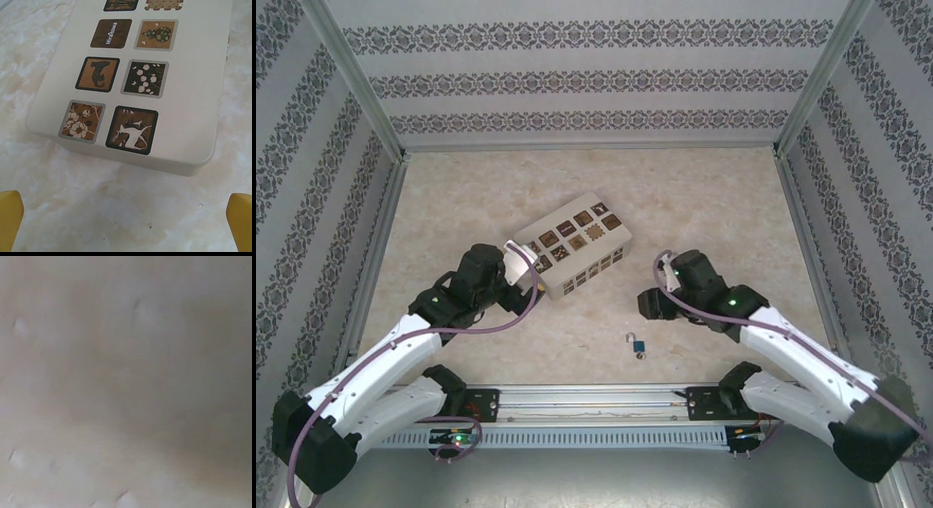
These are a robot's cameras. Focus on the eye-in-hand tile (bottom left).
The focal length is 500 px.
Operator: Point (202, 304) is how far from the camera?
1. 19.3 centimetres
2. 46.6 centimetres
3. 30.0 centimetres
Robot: 1
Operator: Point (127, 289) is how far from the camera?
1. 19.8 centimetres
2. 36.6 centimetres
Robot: 1
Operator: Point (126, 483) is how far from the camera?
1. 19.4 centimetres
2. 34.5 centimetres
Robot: 1
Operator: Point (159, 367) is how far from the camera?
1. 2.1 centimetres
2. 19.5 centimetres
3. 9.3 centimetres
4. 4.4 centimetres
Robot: 2
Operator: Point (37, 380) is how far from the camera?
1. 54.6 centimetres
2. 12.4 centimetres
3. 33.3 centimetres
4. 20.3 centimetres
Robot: 4
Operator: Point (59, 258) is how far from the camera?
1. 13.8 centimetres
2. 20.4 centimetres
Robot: 2
